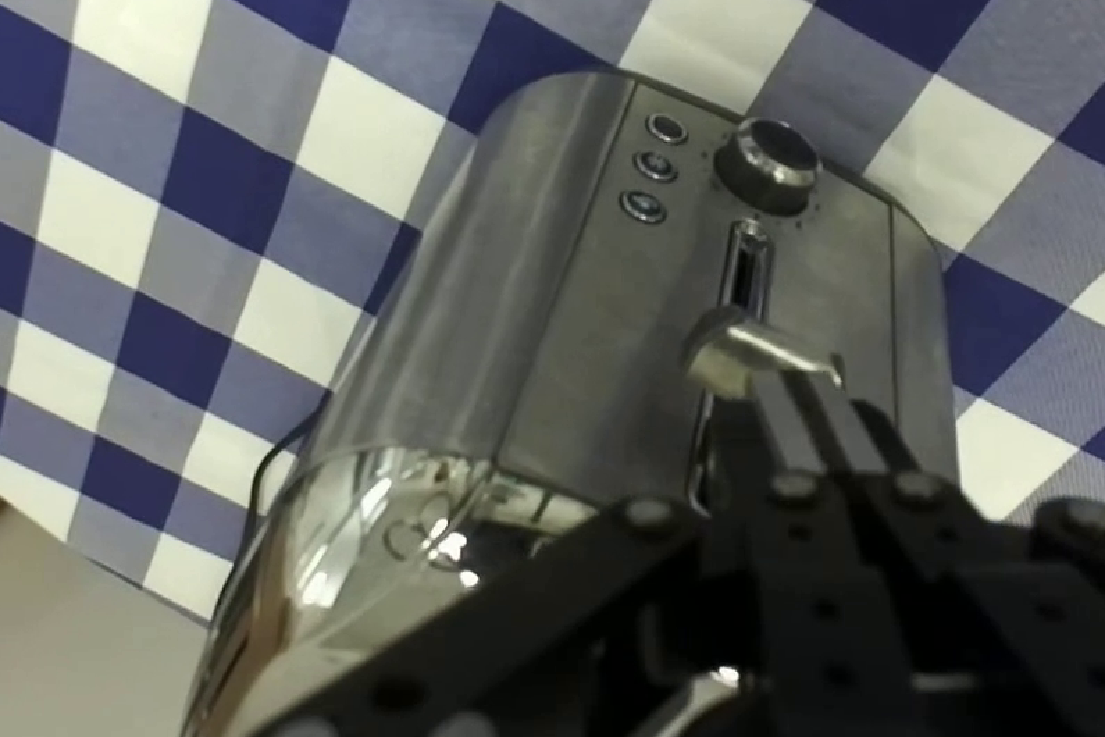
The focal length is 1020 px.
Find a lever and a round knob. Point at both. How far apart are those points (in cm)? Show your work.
Lever: at (741, 349), depth ≈ 18.7 cm
Round knob: at (770, 163), depth ≈ 26.0 cm
Difference across the image ≈ 5.0 cm
Depth difference = 26.0 - 18.7 = 7.3 cm
Total distance = sqrt(difference across the image^2 + depth difference^2) = sqrt(5.0^2 + 7.3^2) = 8.8 cm
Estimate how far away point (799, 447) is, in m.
0.143
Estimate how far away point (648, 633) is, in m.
0.118
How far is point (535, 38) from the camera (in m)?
0.307
